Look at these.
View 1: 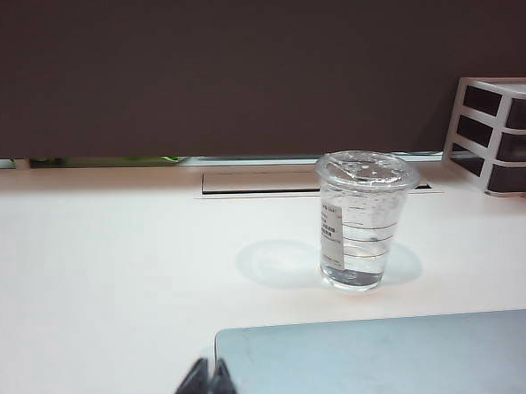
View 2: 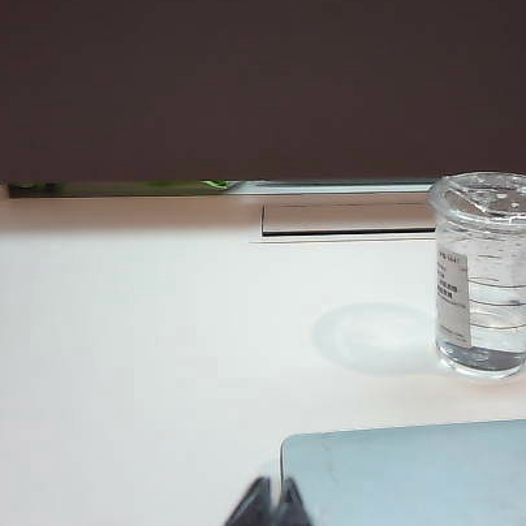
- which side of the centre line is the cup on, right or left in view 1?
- Right
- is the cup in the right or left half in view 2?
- Right
